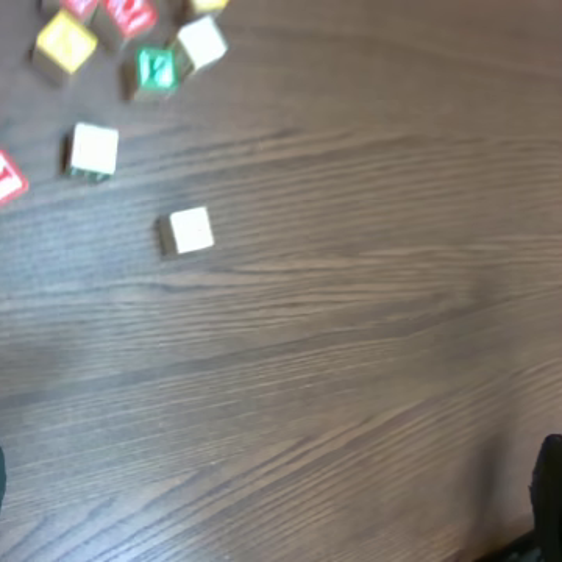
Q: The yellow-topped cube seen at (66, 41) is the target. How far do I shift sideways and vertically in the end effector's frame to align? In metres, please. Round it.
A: Move the gripper 0.13 m to the left and 0.07 m up.
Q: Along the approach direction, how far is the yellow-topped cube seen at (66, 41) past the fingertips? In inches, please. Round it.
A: Around 12 in to go.
